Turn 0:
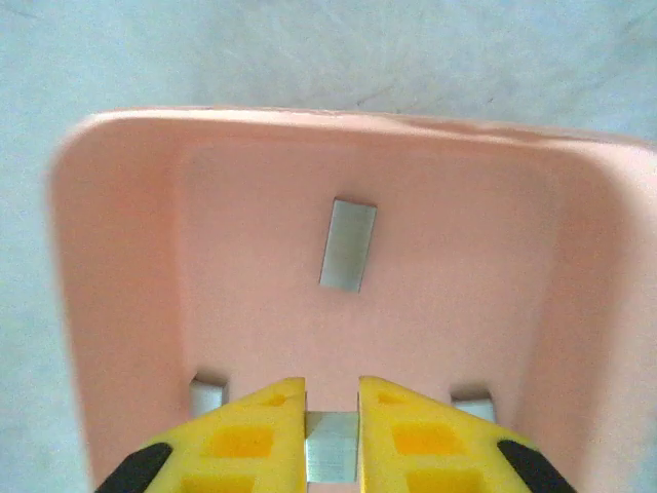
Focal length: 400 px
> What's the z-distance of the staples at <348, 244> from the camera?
Roughly 121 mm.
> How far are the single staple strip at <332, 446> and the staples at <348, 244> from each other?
Roughly 55 mm.
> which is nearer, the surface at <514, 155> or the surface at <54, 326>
The surface at <514, 155>.
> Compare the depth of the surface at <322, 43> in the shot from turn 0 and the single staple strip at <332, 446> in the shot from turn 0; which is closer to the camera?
The single staple strip at <332, 446> in the shot from turn 0.
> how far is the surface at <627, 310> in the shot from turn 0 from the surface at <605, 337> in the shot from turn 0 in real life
Roughly 10 mm.
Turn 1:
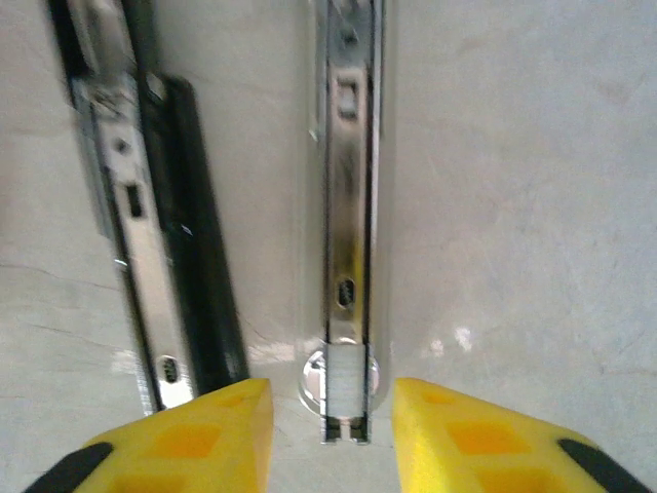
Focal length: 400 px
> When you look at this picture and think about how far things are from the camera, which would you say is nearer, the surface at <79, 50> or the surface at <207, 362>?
The surface at <79, 50>.
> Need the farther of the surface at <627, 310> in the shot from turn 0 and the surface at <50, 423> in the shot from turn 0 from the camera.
The surface at <50, 423> in the shot from turn 0.
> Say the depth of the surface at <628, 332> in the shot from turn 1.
Roughly 152 mm.
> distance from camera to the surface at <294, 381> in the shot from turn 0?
Roughly 87 mm.
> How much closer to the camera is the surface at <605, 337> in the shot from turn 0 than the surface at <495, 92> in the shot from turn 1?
40 mm.
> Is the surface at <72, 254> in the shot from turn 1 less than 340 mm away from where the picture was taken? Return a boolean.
True
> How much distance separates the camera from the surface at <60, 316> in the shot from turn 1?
Roughly 158 mm.
